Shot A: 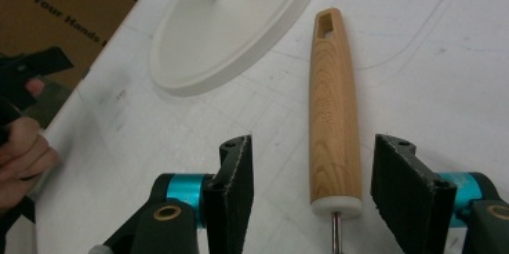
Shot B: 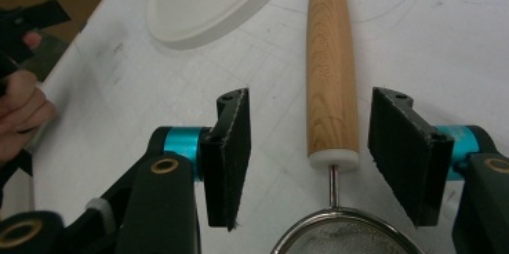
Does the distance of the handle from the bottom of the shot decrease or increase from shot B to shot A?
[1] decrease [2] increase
1
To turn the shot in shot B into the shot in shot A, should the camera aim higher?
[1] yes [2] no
1
